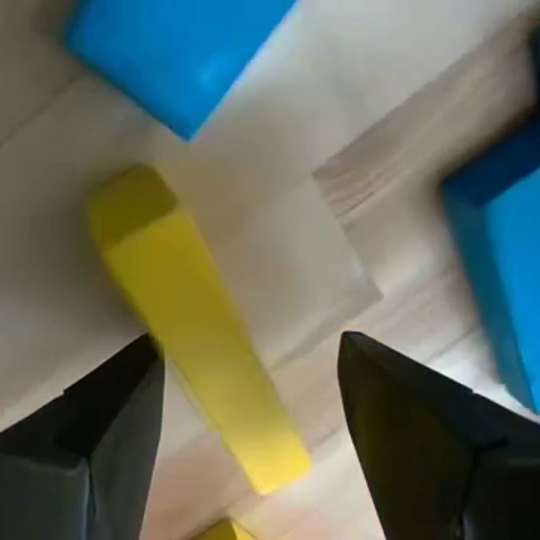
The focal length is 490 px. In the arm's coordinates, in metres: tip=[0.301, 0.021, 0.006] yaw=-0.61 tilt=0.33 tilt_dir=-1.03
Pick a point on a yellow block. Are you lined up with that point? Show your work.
Yellow block: pixel (197, 338)
Spot straight below the gripper: (251, 355)
Offset right in the picture ≈ -0.015 m
Offset up in the picture ≈ 0.013 m
Picture right, in the arm's axes = (cos(yaw), sin(yaw)) = (cos(-0.61), sin(-0.61)) = (0.820, -0.573)
Picture up, in the arm's axes = (-sin(yaw), cos(yaw)) = (0.573, 0.820)
Move = offset right * picture right + offset up * picture up = -0.015 * (0.820, -0.573) + 0.013 * (0.573, 0.820) = (-0.005, 0.019) m
New position = tip + move = (0.301, 0.021) + (-0.005, 0.019) = (0.296, 0.040) m
Length of the move = sqrt((-0.005)^2 + 0.019^2) = 0.01965 m
Lined up (within 0.02 m)? 0.01965 < 0.02, so yes
